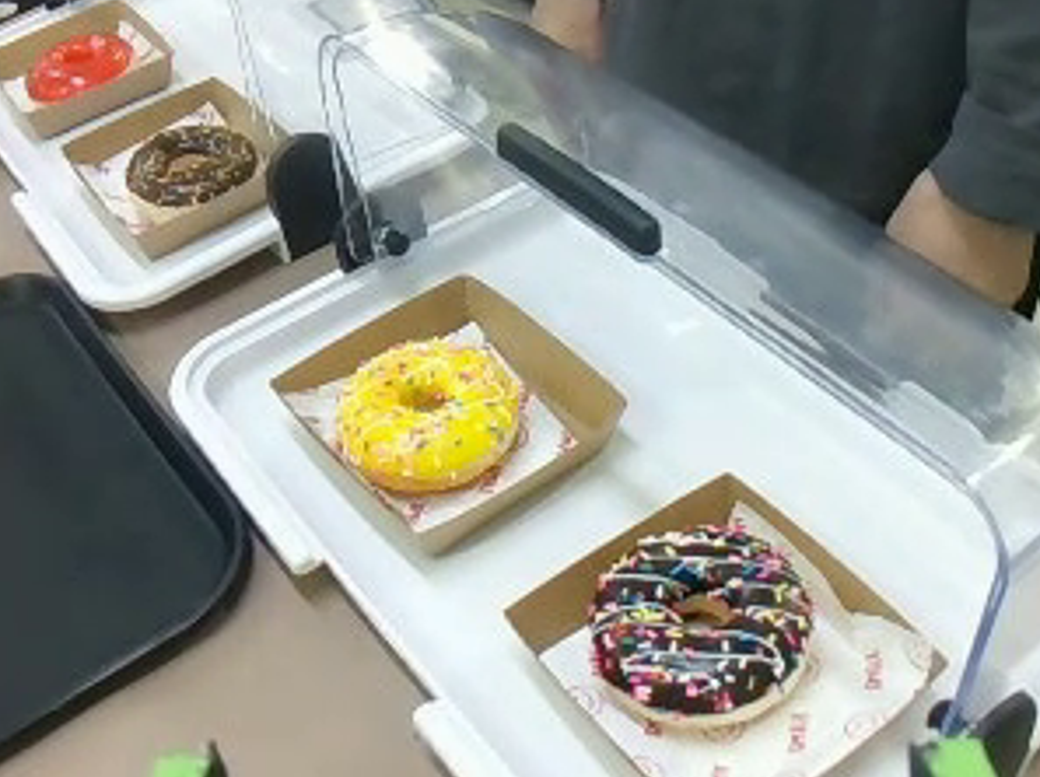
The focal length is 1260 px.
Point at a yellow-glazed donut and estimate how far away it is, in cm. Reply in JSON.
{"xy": [428, 411], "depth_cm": 61.8}
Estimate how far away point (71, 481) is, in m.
0.655
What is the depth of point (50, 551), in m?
0.623
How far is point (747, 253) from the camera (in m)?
0.448
